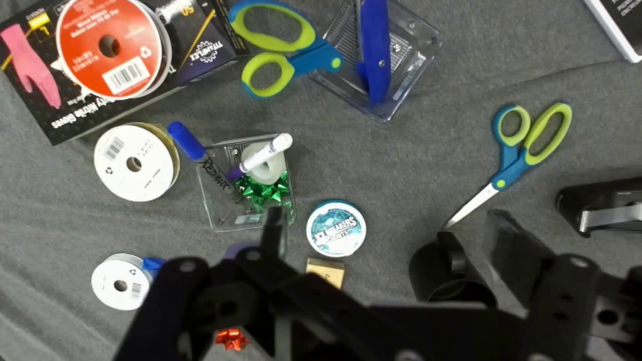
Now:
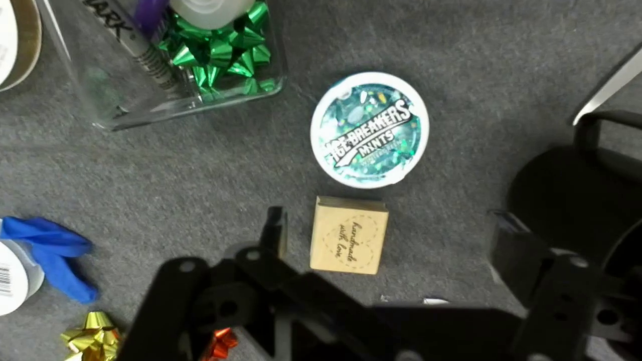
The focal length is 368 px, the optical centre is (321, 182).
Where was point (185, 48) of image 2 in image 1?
[249, 187]
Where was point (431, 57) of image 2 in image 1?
[369, 195]
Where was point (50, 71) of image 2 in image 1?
[179, 187]
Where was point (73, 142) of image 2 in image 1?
[184, 221]
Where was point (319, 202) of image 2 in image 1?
[309, 262]
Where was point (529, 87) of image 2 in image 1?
[419, 211]
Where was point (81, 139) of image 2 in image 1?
[190, 222]
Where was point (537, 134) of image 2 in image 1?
[425, 234]
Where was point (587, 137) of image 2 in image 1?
[441, 241]
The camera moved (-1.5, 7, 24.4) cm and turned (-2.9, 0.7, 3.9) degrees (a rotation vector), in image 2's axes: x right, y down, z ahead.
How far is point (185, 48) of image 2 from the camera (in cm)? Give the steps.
In image 1: (249, 187)
Lens distortion: small
With the camera's turn undone = (249, 187) rotated by (2.9, -0.7, -3.9) degrees = (244, 173)
Disparity in y = 173 − 48 = 125 px
Pixels from centre = 173 − 182 = -9 px
Depth = (focal length × move down − pixels from centre × move ahead) ÷ disparity = (368 × 7 − (-9) × 24.4) ÷ 125 = (2576 − (-219.6)) ÷ 125 = 2795.6 ÷ 125 = 22.4 cm
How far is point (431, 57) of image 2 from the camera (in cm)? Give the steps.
In image 1: (369, 195)
Lens distortion: small
With the camera's turn undone = (369, 195) rotated by (2.9, -0.7, -3.9) degrees = (365, 173)
Disparity in y = 173 − 57 = 116 px
Pixels from centre = 173 − 182 = -9 px
Depth = (focal length × move down − pixels from centre × move ahead) ÷ disparity = (368 × 7 − (-9) × 24.4) ÷ 116 = (2576 − (-219.6)) ÷ 116 = 2795.6 ÷ 116 = 24.1 cm
